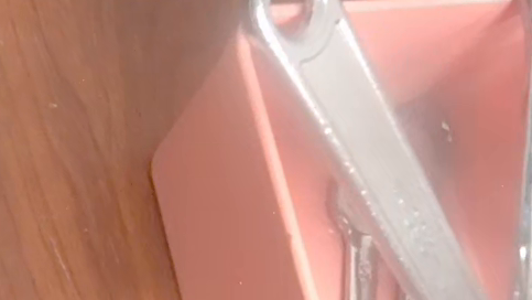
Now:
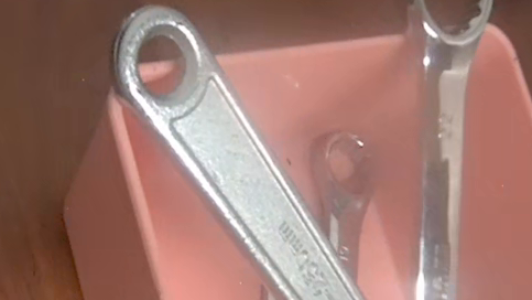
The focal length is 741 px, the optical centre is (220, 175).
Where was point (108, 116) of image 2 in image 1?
[232, 56]
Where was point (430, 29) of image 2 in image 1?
out of view
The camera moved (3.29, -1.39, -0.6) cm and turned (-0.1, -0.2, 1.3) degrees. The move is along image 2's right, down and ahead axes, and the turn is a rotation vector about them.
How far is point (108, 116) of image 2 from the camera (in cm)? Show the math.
Match in image 1: (232, 56)
Lens distortion: small, but non-square pixels can throw off triangulation
Depth by eye ~ 19.4 cm
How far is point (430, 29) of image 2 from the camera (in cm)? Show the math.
Match in image 1: out of view, so can't triangulate
Depth by eye ~ 24.6 cm
